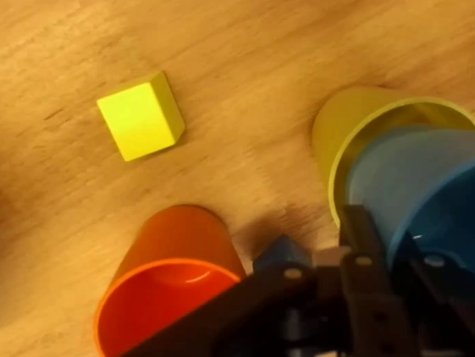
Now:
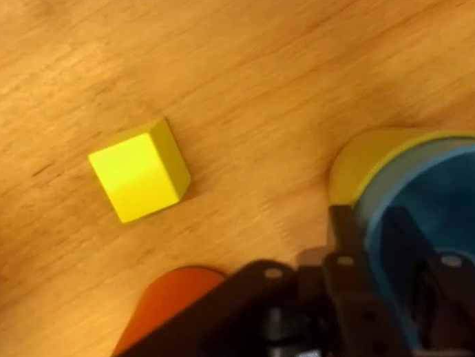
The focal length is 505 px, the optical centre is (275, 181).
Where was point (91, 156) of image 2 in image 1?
[100, 102]
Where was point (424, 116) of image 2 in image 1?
[390, 77]
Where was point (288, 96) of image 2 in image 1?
[272, 55]
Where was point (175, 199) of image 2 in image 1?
[171, 144]
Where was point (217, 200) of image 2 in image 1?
[208, 146]
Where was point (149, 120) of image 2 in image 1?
[148, 73]
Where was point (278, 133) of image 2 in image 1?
[262, 88]
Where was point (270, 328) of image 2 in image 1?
on the gripper
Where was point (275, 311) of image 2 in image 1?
on the gripper
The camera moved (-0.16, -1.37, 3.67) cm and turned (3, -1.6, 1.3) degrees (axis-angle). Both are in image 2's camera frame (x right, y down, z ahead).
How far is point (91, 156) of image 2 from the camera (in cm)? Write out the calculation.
Match in image 1: (100, 102)
Lens distortion: small
With the camera's turn undone = (100, 102) rotated by (-3, 1.6, -1.3) degrees = (115, 133)
Disparity in x = 115 - 91 = 24 px
Pixels from centre = 115 - 275 = -160 px
Depth = (focal length * move right - pixels from centre * move ahead) / disparity = (505 * (-0.16) - (-160) * 3.67) / 24 = (-80.8 - (-587.2)) / 24 = 506.4 / 24 = 21.1 cm
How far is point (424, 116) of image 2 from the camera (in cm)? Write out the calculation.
Match in image 1: (390, 77)
Lens distortion: small
With the camera's turn undone = (390, 77) rotated by (-3, 1.6, -1.3) degrees = (402, 101)
Disparity in x = 402 - 424 = -22 px
Pixels from centre = 402 - 275 = 127 px
Depth = (focal length * move right - pixels from centre * move ahead) / disparity = (505 * (-0.16) - 127 * 3.67) / (-22) = (-80.8 - 466.09) / (-22) = -546.89 / (-22) = 24.9 cm
